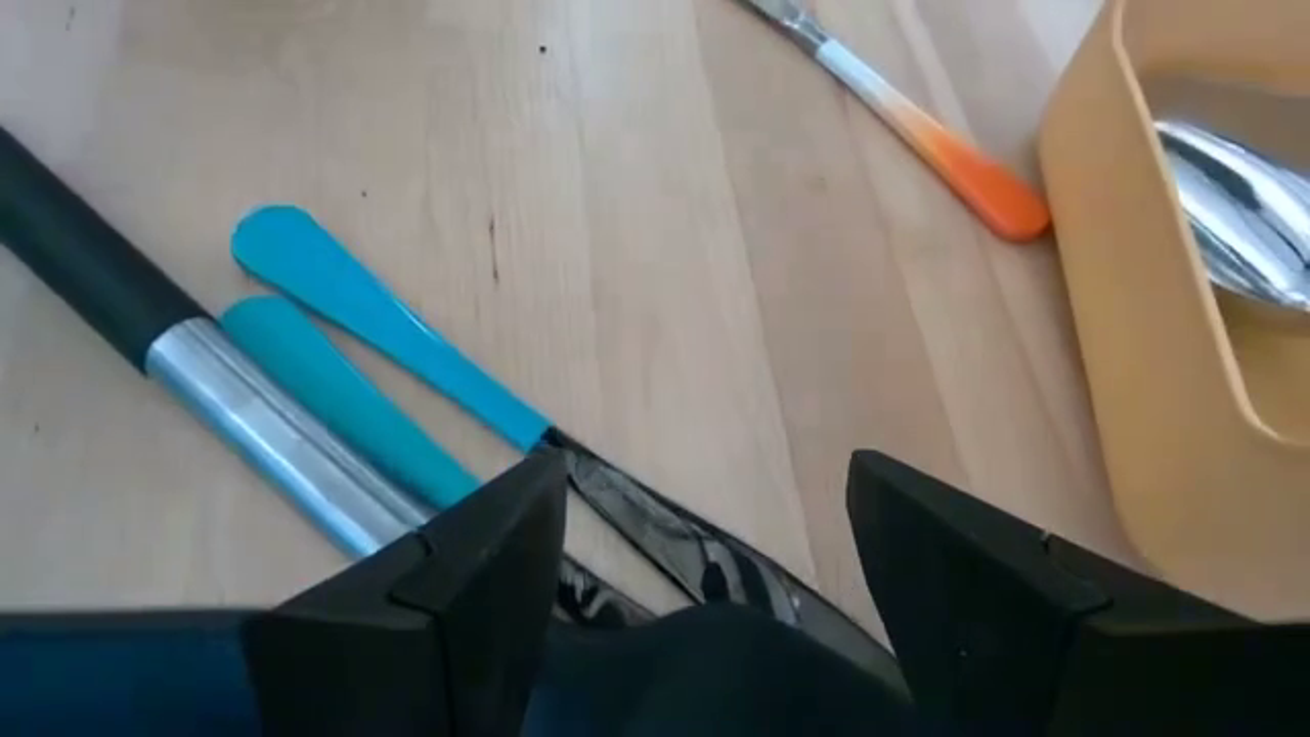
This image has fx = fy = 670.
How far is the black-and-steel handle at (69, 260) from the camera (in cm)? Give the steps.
True span ~ 1.9 cm
Edges: (48, 284), (105, 221)
Apparent span = sqrt((105 - 48)**2 + (284 - 221)**2) = 85 px
Depth = focal length * true span / apparent span = 670 * 1.9 / 85 = 15.0 cm
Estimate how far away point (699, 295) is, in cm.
18.9
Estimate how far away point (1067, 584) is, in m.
0.063
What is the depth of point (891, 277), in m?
0.201
